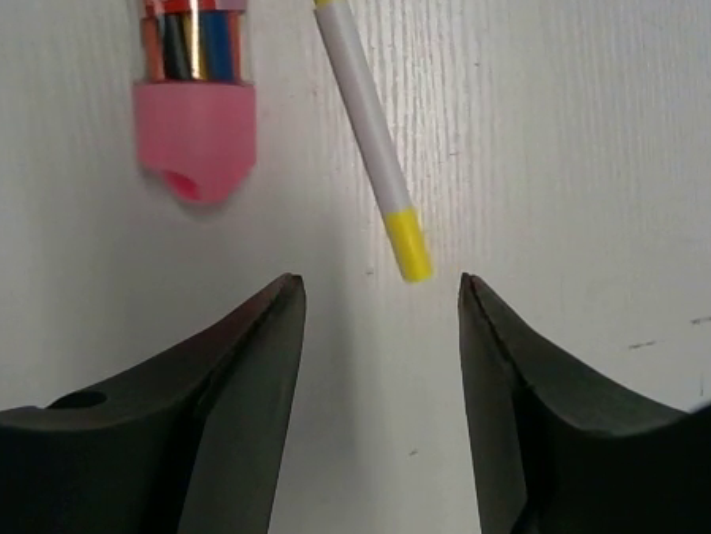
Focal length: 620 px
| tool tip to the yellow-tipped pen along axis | 0.104 m |
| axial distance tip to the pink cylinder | 0.098 m |
